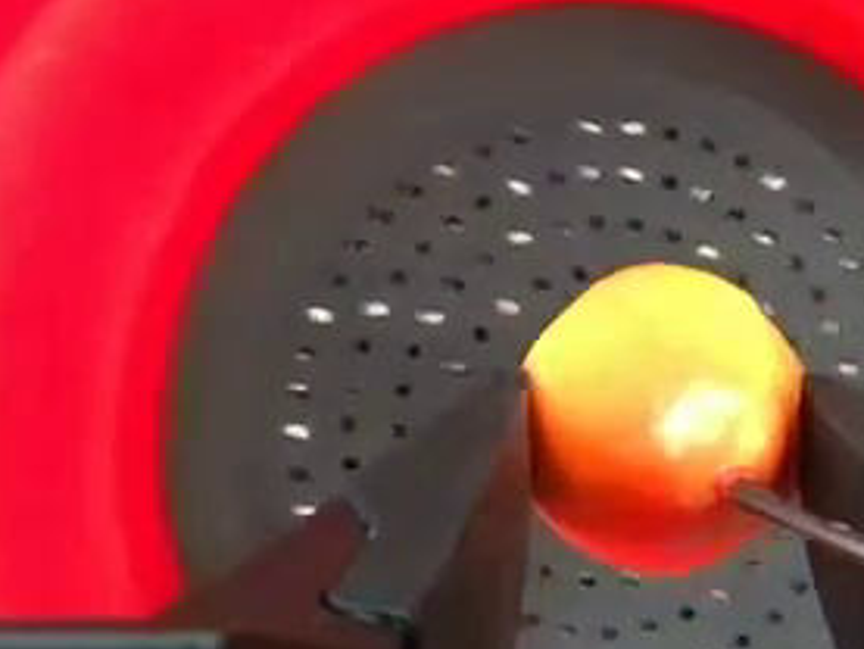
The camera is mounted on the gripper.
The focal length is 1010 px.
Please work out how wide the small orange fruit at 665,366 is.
2.5 cm.
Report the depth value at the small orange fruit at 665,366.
9.5 cm.
